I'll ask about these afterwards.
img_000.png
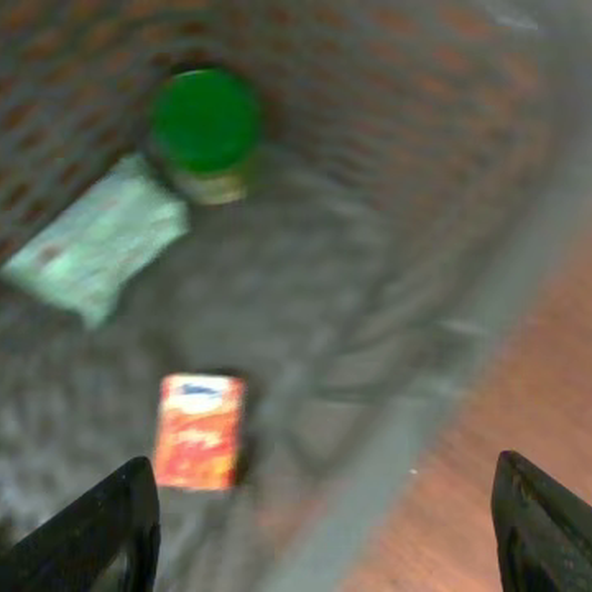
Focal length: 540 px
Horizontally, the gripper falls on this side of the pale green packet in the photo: right
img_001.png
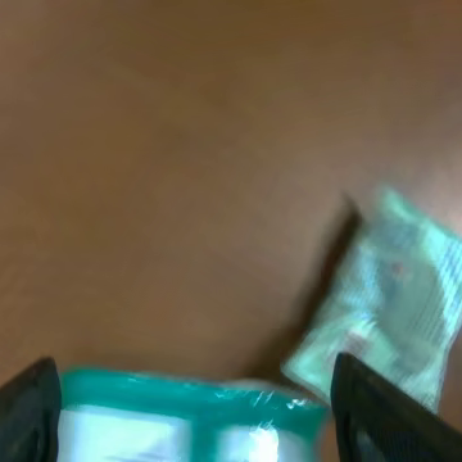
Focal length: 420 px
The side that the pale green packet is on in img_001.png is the right.
